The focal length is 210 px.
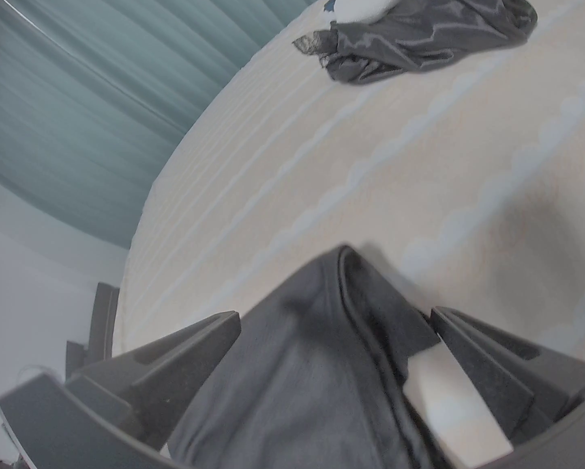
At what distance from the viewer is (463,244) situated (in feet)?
0.28

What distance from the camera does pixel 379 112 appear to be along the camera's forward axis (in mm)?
150

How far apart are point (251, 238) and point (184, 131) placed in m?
1.57

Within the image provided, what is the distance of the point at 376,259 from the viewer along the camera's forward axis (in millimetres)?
118

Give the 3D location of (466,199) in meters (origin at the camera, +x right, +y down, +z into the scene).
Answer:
(0.093, -0.017, 0.088)

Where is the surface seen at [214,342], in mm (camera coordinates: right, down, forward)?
(-32, 43, 80)

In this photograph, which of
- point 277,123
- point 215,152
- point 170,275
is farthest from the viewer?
point 215,152

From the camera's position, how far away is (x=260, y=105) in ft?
1.20

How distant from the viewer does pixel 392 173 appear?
0.13 meters

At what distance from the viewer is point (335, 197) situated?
0.15 metres

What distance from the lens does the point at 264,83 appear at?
42.2 centimetres

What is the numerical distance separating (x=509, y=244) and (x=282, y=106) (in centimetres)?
32.3

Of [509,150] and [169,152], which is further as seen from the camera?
[169,152]

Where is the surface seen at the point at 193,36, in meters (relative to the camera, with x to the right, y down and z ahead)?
(-0.651, -1.131, 0.886)

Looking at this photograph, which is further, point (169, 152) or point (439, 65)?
point (169, 152)

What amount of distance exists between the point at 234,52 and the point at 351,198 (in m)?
1.46

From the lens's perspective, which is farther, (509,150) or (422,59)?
(422,59)

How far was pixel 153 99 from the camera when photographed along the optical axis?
112.7 centimetres

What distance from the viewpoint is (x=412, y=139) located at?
0.12 m

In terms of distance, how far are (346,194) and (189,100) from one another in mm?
1557

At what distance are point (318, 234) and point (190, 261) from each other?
0.790 ft

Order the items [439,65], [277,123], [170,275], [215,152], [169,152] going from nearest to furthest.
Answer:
[439,65] → [277,123] → [170,275] → [215,152] → [169,152]

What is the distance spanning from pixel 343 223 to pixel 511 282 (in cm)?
10.6
